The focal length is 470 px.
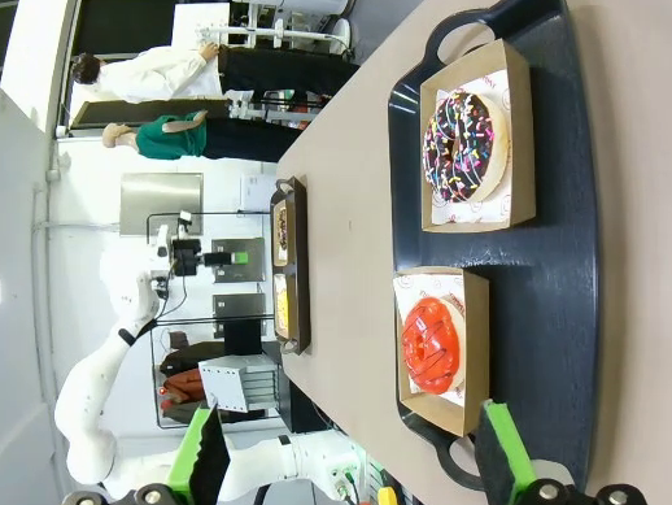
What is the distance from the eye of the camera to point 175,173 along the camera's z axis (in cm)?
429.4

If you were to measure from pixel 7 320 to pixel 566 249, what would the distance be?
3.714 m

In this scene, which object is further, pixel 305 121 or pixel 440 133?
pixel 305 121

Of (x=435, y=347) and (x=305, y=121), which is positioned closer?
(x=435, y=347)

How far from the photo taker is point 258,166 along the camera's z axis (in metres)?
4.468

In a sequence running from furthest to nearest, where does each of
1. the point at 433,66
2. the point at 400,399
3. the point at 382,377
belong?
the point at 382,377 → the point at 400,399 → the point at 433,66

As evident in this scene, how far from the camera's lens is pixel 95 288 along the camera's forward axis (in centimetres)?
400.7

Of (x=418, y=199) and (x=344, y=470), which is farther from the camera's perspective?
(x=344, y=470)

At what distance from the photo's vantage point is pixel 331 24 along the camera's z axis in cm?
348.5

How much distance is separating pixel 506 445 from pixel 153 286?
104.4 centimetres

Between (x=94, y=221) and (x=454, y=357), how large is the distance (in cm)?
436.7

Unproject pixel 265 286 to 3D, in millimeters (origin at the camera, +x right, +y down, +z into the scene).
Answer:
(-682, 322, 4509)

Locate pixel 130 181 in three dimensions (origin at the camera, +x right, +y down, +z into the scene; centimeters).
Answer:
(-194.6, -69.9, 416.3)

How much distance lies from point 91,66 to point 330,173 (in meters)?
2.122

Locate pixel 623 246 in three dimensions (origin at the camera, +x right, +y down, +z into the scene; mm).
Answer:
(183, -7, 263)

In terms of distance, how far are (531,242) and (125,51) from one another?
16.224 feet

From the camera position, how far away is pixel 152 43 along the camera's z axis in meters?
4.286

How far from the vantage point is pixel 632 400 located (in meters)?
0.249

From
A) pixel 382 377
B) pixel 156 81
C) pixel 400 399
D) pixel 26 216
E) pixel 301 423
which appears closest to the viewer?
pixel 400 399

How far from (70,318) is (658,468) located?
4.591 meters

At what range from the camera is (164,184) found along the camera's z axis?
425.1 cm

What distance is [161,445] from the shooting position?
160.59 inches

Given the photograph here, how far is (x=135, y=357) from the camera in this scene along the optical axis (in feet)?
13.404
